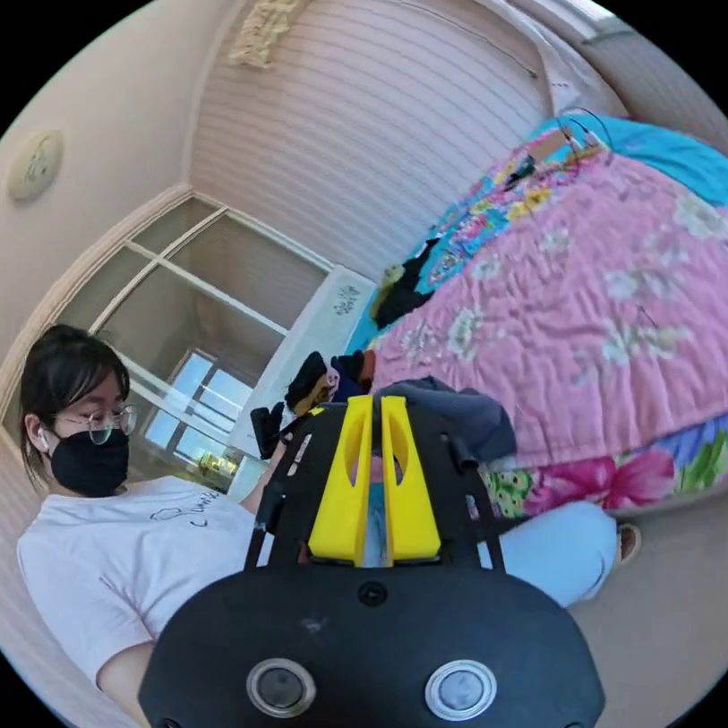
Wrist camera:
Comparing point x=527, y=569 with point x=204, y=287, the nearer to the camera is point x=527, y=569.
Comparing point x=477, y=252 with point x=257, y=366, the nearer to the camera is point x=477, y=252.
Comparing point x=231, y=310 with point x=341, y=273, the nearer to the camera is point x=231, y=310.
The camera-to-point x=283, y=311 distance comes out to 2.33 m.
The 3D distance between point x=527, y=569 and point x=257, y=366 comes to 2.21 m.
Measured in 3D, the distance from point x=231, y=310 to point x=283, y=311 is 0.49 m.
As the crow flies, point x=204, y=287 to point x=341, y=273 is 1.37 m.
